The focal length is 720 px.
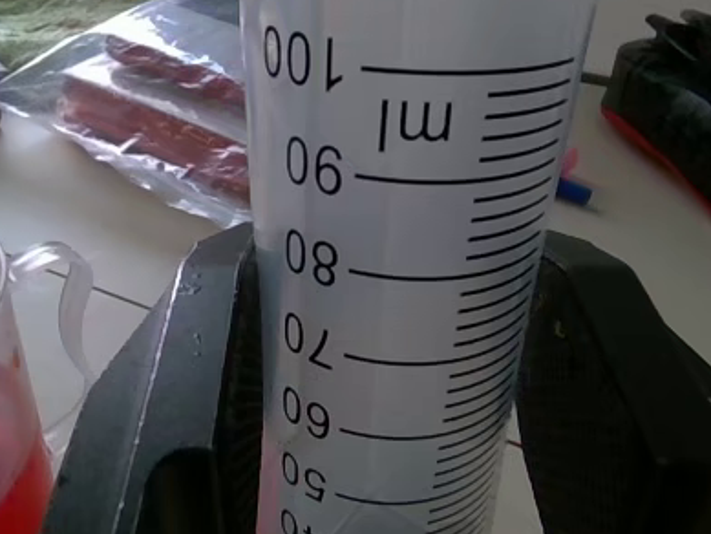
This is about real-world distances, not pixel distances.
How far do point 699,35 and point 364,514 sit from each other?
46.2cm

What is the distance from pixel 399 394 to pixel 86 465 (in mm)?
33

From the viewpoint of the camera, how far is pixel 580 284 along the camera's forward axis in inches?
2.99

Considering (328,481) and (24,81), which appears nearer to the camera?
(328,481)

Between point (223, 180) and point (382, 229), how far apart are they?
343 millimetres

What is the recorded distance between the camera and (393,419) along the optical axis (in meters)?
0.08

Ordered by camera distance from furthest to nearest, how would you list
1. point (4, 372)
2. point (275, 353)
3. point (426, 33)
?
1. point (4, 372)
2. point (275, 353)
3. point (426, 33)

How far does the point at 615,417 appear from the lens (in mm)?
67

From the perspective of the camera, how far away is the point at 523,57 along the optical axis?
0.208ft

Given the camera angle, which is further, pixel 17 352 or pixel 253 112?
pixel 17 352

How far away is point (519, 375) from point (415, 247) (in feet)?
0.09

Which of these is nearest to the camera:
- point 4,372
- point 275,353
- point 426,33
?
point 426,33

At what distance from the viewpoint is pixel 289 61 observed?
0.06m

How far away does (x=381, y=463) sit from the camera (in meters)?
0.08

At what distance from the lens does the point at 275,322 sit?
0.263 ft

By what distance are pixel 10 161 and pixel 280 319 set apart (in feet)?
1.43

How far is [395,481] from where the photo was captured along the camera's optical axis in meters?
0.09

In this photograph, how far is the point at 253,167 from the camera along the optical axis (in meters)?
0.08

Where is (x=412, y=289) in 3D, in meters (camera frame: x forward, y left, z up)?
(0.072, -0.005, -0.002)

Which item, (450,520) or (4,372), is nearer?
(450,520)

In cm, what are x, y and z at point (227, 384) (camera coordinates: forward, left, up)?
(6.6, 1.2, -1.1)

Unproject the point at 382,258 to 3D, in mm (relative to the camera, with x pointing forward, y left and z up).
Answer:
(70, -2, 1)
